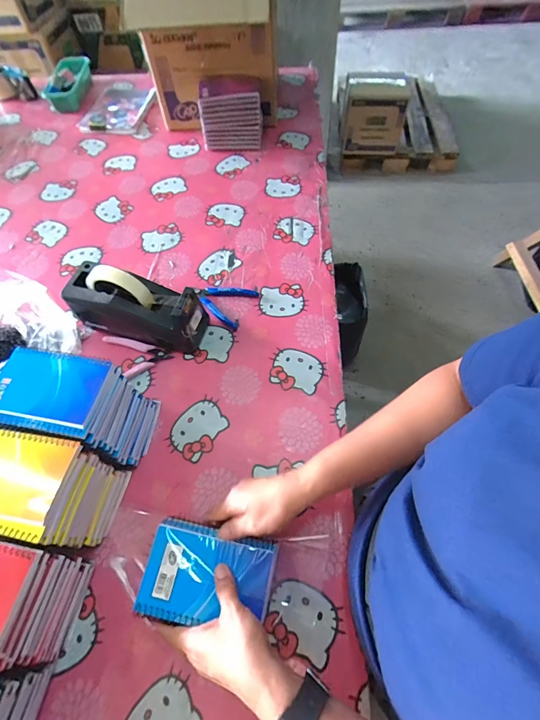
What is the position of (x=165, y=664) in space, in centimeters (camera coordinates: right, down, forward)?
(-11.4, 33.2, 38.6)

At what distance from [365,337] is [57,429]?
4.308ft

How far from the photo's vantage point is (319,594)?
41.4 cm

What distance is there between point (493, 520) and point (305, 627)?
30.3cm

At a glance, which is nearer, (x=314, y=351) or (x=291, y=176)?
(x=314, y=351)

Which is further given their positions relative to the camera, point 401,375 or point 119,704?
point 401,375

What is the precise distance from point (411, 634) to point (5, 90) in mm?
1506

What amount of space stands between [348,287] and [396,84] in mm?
1411

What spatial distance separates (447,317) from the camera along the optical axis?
1.60 metres

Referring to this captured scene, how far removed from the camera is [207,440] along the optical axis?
1.663 feet

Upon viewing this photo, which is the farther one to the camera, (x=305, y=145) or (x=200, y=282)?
(x=305, y=145)

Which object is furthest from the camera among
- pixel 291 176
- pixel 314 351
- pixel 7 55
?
pixel 7 55

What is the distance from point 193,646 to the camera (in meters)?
0.32

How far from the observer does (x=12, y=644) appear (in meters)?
0.32

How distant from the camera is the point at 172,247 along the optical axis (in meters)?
0.70

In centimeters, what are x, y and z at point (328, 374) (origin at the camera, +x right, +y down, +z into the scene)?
(9.2, 2.3, 55.4)

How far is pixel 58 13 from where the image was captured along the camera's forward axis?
181.2 centimetres

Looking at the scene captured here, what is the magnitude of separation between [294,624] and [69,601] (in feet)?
0.82

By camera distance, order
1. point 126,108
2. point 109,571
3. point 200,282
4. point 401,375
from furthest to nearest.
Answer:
point 401,375
point 126,108
point 200,282
point 109,571

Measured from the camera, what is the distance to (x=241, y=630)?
1.020 feet

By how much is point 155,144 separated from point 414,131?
189.9cm

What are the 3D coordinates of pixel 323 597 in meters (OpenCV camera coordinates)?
(0.062, 0.277, 0.412)

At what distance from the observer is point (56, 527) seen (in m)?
0.36
